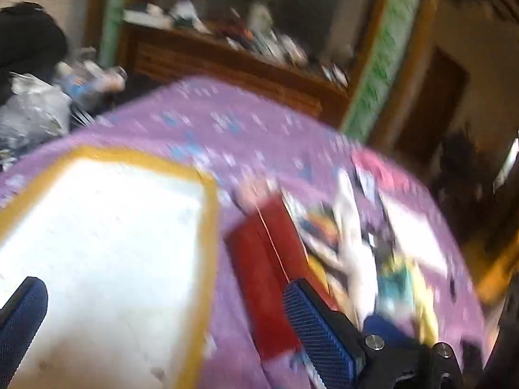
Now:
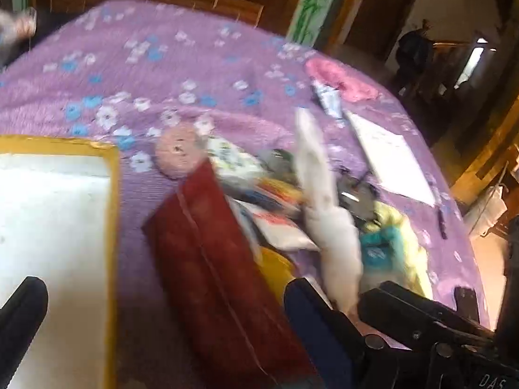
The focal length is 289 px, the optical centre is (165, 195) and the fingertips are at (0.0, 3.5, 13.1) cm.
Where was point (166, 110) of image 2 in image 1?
[244, 166]
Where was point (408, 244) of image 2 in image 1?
[417, 283]
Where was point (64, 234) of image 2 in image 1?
[166, 226]
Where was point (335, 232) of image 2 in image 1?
[359, 260]
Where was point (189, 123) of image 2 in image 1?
[261, 177]
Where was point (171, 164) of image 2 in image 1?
[247, 200]
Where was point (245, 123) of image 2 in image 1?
[300, 188]
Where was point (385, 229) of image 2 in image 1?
[399, 270]
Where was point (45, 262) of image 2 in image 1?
[148, 241]
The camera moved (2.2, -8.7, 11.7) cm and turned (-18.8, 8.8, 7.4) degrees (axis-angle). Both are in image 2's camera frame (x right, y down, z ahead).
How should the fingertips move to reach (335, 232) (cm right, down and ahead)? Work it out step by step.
In image 1: (359, 260)
Lens distortion: noticeable, but triangulation still works here
Without the rotation = (359, 260) rotated by (18.8, -8.8, -7.4) degrees = (299, 142)
Parallax in y = 142 - 232 = -90 px
Pixels from centre = 142 - 195 = -53 px
Depth = (focal length * move down - pixels from centre * move ahead) / parallax = (289 * (-8.7) - (-53) * 11.7) / (-90) = (-2514.3 - (-620.1)) / (-90) = -1894.2 / (-90) = 21.0 cm
Right of the camera ~ 14.2 cm
Down from the camera ~ 3.1 cm
From the fingertips = (right, down, depth) - fingertips = (14.2, 3.1, 21.0) - (0.0, 3.5, 13.1) = (14.2, -0.4, 7.9) cm
Between the fingers? no
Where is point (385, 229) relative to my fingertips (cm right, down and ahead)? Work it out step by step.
In image 1: (399, 270)
Lens distortion: noticeable, but triangulation still works here
Without the rotation = (399, 270) rotated by (18.8, -8.8, -7.4) degrees = (332, 146)
Parallax in y = 146 - 229 = -83 px
Pixels from centre = 146 - 195 = -49 px
Depth = (focal length * move down - pixels from centre * move ahead) / parallax = (289 * (-8.7) - (-49) * 11.7) / (-83) = (-2514.3 - (-573.3)) / (-83) = -1941 / (-83) = 23.4 cm
Right of the camera ~ 22.7 cm
Down from the camera ~ 3.5 cm
From the fingertips = (right, down, depth) - fingertips = (22.7, 3.5, 23.4) - (0.0, 3.5, 13.1) = (22.7, 0.0, 10.3) cm
Between the fingers? no
